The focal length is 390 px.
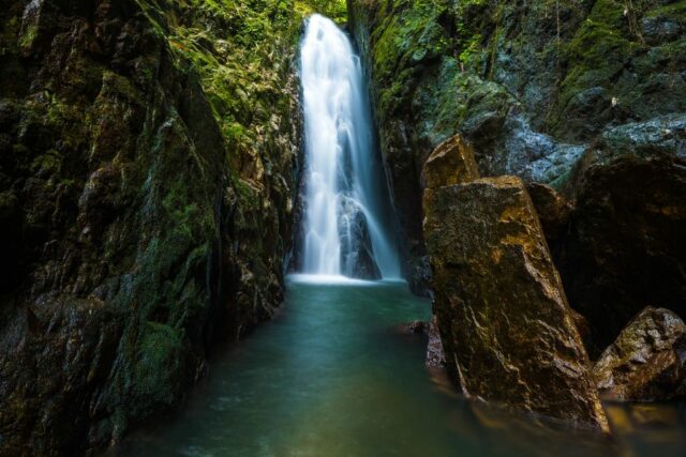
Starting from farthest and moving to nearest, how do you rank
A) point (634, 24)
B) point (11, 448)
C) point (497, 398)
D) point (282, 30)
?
point (282, 30)
point (634, 24)
point (497, 398)
point (11, 448)

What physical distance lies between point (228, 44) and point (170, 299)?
997cm

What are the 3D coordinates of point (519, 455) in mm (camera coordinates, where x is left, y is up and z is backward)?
(-1512, -1949, -3326)

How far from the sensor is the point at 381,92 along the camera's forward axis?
12.9m

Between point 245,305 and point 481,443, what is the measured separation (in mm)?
4563

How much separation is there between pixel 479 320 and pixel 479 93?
6.72 m

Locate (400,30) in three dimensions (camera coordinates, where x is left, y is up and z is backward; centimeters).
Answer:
(-183, 634, -1239)

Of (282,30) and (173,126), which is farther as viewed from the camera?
(282,30)

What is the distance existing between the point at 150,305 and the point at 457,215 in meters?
3.58

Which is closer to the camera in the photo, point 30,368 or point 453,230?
point 30,368

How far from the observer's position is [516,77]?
8930mm

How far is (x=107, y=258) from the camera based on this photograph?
11.8 feet

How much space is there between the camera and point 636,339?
14.6ft

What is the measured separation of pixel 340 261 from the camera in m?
15.8

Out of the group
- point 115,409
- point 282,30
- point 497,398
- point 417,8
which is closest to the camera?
point 115,409

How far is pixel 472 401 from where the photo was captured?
4.30 meters

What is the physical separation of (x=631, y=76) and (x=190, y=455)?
342 inches

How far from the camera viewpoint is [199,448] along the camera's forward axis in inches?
133

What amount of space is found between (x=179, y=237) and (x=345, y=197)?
42.1 ft

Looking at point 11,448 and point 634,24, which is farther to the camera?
point 634,24

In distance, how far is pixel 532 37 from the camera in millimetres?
8906

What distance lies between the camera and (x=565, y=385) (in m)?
3.83

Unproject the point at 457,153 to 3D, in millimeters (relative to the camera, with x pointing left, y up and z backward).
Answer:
(-1633, 1073, -5547)
